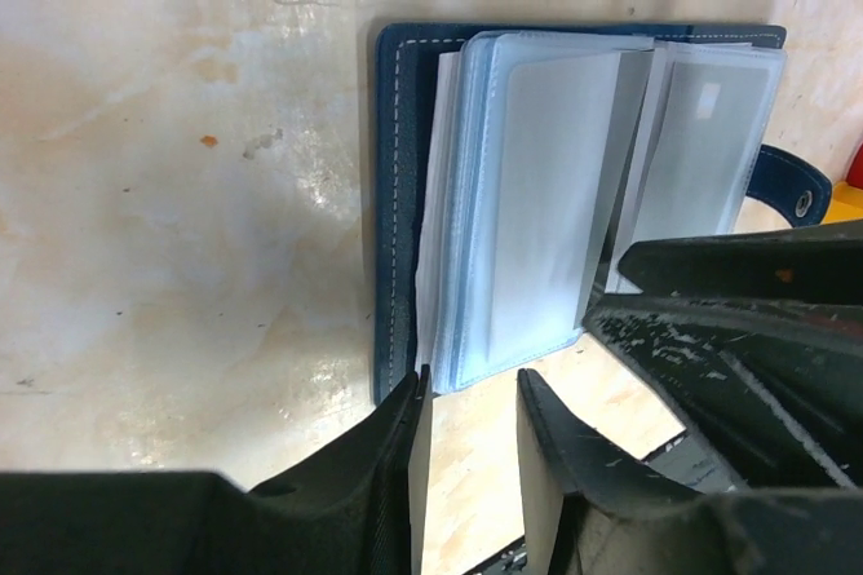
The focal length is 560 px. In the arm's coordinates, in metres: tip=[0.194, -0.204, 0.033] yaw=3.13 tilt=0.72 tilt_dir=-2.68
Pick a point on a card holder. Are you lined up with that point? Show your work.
Card holder: pixel (412, 44)
Where the gripper would land if lowered straight down: (453, 366)
Offset right in the image: about -0.004 m
Offset up in the image: about 0.082 m
Image right, in the arm's axes = (cos(yaw), sin(yaw)) = (cos(3.13), sin(3.13)) = (-1.000, 0.012)
Image up, in the arm's axes = (-sin(yaw), cos(yaw)) = (-0.012, -1.000)
Move = offset right * image right + offset up * image up = -0.004 * (-1.000, 0.012) + 0.082 * (-0.012, -1.000) = (0.003, -0.082) m
Target = tip + move = (0.194, -0.204) + (0.003, -0.082) = (0.197, -0.286) m
Distance to move = sqrt(0.003^2 + (-0.082)^2) = 0.082 m
Lined up (within 0.02 m)? 0.082 >= 0.02, so no
